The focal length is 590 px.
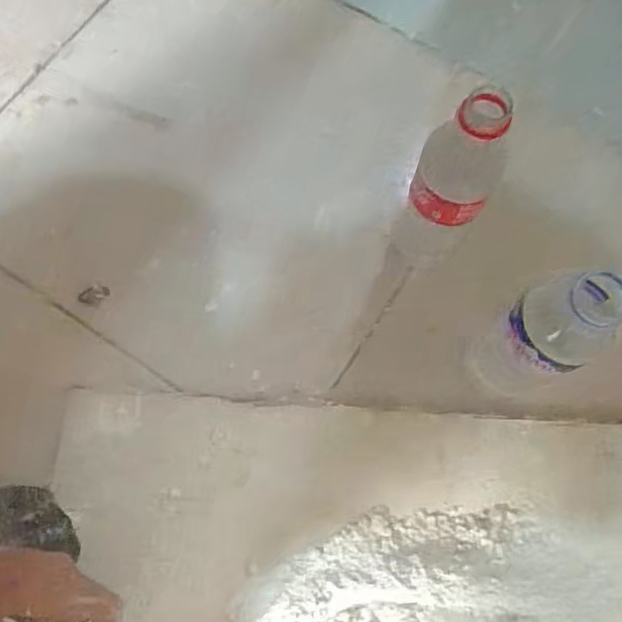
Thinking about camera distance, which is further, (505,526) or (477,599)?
(505,526)

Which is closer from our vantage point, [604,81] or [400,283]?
[400,283]

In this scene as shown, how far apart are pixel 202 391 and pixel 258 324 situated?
0.070 metres

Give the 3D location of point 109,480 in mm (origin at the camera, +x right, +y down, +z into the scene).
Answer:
(-149, 125, 436)

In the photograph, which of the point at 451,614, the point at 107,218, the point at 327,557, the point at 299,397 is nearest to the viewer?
the point at 451,614

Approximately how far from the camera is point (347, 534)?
41.6cm

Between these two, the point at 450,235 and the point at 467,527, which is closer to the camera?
the point at 467,527

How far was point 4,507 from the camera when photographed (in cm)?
41.6

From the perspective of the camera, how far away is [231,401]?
1.496 ft

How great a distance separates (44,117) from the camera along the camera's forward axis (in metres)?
0.552

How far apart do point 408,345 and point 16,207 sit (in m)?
0.364

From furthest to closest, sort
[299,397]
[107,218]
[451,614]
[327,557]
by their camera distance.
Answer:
[107,218], [299,397], [327,557], [451,614]

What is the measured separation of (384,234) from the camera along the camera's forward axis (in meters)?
0.500

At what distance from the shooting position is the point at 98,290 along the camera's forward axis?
1.617 ft

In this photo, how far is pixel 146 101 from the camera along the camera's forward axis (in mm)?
555

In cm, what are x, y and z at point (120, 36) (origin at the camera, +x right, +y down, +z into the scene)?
(-19.0, -27.5, 59.0)

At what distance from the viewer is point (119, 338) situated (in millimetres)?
482

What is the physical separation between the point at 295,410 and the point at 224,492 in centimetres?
7.9

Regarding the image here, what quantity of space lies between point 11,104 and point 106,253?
0.181 meters

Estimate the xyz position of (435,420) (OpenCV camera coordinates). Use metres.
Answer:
(0.094, 0.082, 0.444)

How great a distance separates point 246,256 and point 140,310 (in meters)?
0.099

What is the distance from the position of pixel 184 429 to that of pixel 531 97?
0.418 metres

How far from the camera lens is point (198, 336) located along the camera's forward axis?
480 mm
